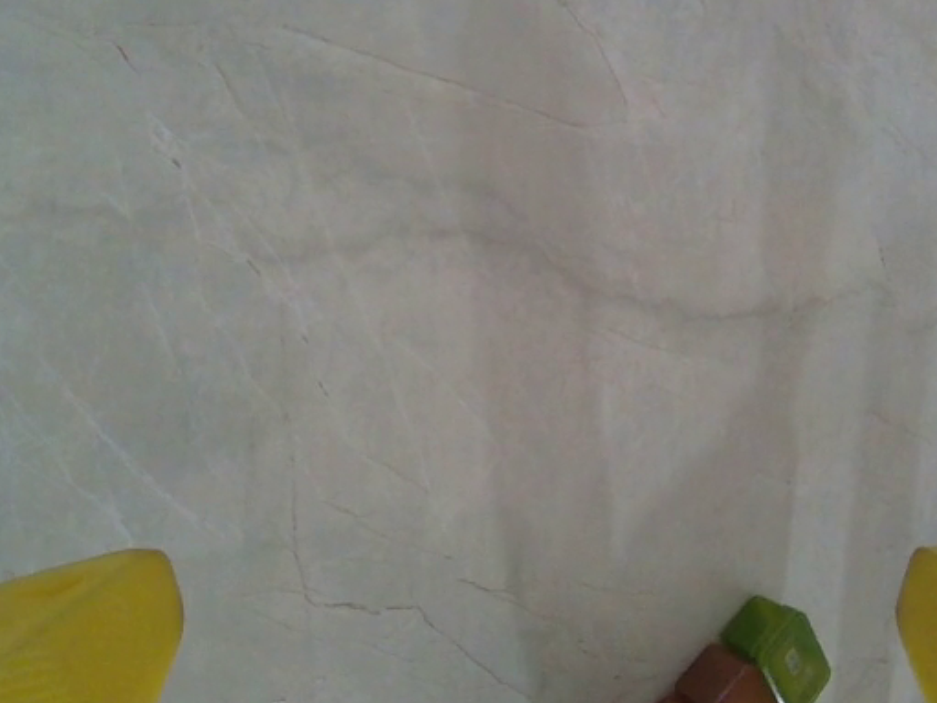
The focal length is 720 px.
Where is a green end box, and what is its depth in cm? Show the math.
Location: (769, 632)
Edge pixels: (744, 606), (818, 691)
Apparent size = √((818 − 744)² + (691 − 606)²) = 113 px
Real size ≈ 4.5 cm
Distance = focal length × real size ÷ apparent size = 720 × 4.5 ÷ 113 = 28.7 cm
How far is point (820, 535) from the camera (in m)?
0.325
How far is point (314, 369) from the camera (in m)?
0.203
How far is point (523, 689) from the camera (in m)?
0.246
